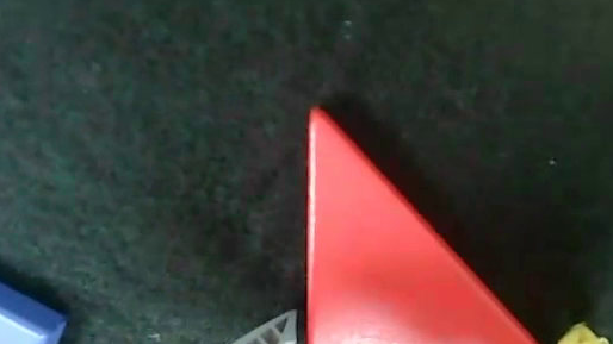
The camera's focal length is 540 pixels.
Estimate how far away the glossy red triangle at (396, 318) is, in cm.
10.2
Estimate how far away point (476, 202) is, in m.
0.096
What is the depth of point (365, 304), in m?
0.102
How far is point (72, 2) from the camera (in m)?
0.093
